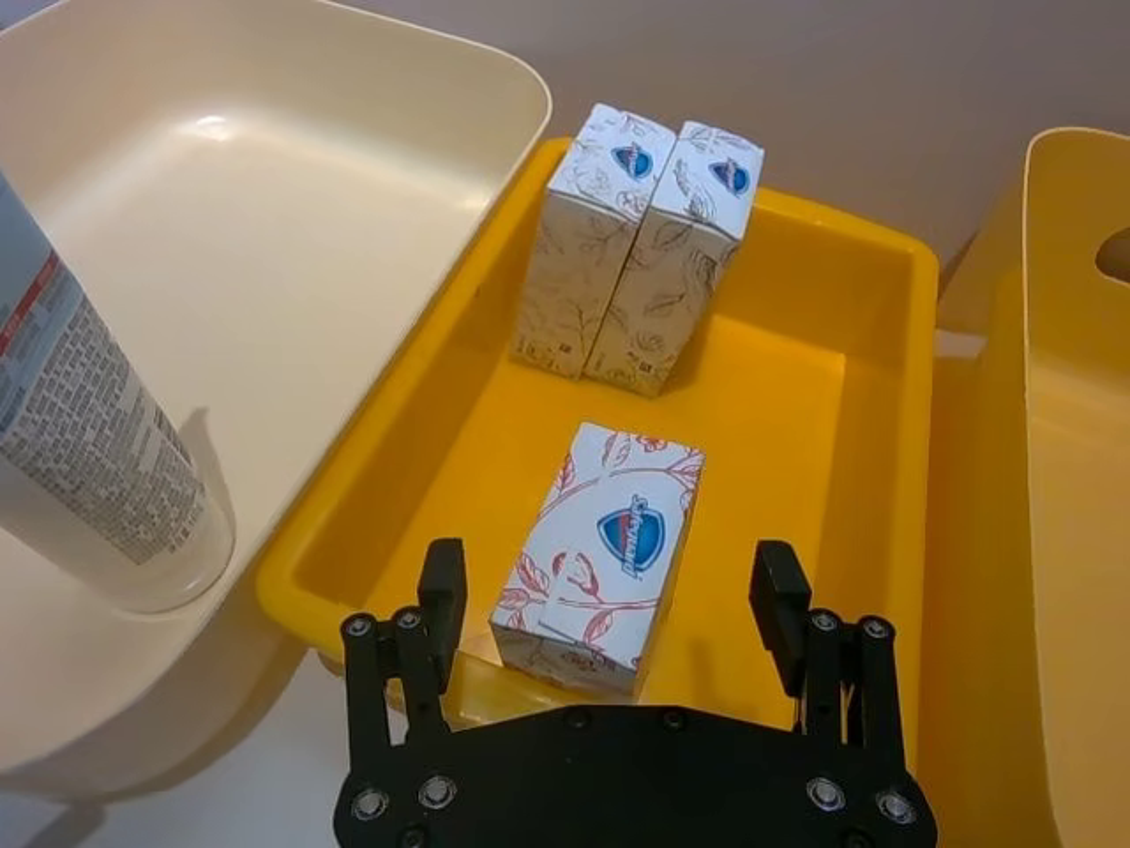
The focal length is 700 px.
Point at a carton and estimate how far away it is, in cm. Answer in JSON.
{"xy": [693, 228], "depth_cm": 24.1}
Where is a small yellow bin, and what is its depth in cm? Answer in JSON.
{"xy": [798, 387], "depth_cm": 33.3}
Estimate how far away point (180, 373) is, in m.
0.308
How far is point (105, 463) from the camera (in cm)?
18.8
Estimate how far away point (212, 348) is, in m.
0.317
